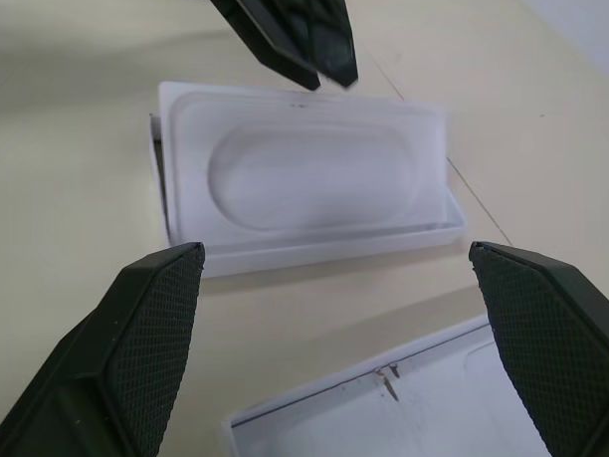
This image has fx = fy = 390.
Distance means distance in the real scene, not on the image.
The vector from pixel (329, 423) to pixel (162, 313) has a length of 12.0 centimetres.
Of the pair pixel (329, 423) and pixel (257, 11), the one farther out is pixel (329, 423).
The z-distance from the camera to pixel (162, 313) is 7.4 centimetres.
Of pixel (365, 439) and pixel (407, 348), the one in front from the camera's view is pixel (365, 439).
